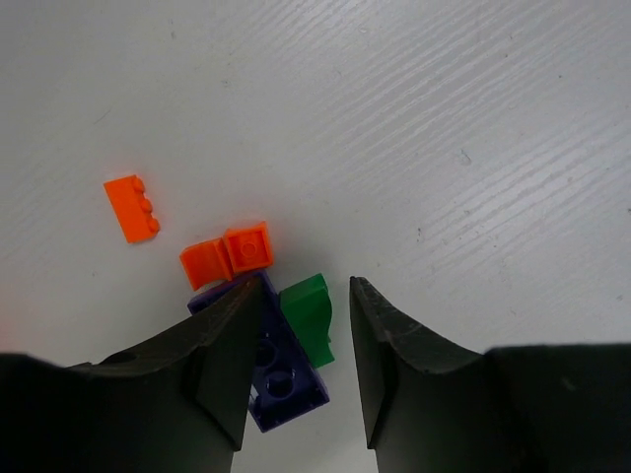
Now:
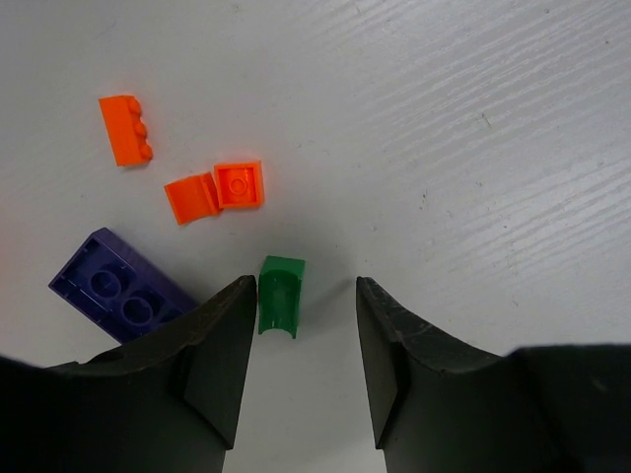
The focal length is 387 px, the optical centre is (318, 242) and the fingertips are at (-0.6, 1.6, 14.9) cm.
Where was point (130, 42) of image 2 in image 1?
[127, 126]
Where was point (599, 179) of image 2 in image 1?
[571, 193]
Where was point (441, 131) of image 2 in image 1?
[427, 170]
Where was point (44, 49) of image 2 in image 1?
[42, 142]
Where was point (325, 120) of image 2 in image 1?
[321, 174]
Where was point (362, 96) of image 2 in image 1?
[351, 147]
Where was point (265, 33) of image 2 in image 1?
[255, 102]
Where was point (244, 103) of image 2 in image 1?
[243, 170]
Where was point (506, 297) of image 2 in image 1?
[504, 308]
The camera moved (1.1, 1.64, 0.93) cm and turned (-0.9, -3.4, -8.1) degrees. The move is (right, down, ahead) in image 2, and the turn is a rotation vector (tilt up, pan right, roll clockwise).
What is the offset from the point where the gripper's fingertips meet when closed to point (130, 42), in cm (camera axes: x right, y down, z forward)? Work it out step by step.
Same point in image 1: (127, 126)
Lens distortion: small
Without the rotation = (127, 126) rotated by (0.9, 3.4, 8.1) degrees = (172, 99)
Shift in y = 99 - 42 = 57 px
Pixels from centre = 99 - 242 = -143 px
Depth = (focal length · move down - pixels from centre · move ahead) / shift = (387 · 1.64 - (-143) · 0.93) / 57 = (634.68 - (-132.99)) / 57 = 767.67 / 57 = 13.5 cm
Right of the camera = (x - centre x) · depth / focal length = (130 - 318) · 13.5 / 387 = -6.6 cm
Down from the camera = (y - centre y) · depth / focal length = (42 - 242) · 13.5 / 387 = -7.0 cm
Offset = (right, down, depth) - fingertips = (-6.6, -7.0, 13.5) - (-0.6, 1.6, 14.9) = (-6.0, -8.6, -1.4) cm
Between the fingers? no
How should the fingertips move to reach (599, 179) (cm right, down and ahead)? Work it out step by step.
Same point in image 1: (571, 193)
Lens distortion: small
Without the rotation = (571, 193) rotated by (0.9, 3.4, 8.1) degrees = (611, 224)
Shift in y = 224 - 179 = 45 px
Pixels from centre = 224 - 242 = -18 px
Depth = (focal length · move down - pixels from centre · move ahead) / shift = (387 · 1.64 - (-18) · 0.93) / 45 = (634.68 - (-16.74)) / 45 = 651.42 / 45 = 14.5 cm
Right of the camera ≈ 10.7 cm
Down from the camera ≈ -2.4 cm
Offset = (right, down, depth) - fingertips = (10.7, -2.4, 14.5) - (-0.6, 1.6, 14.9) = (11.3, -4.0, -0.4) cm
Between the fingers? no
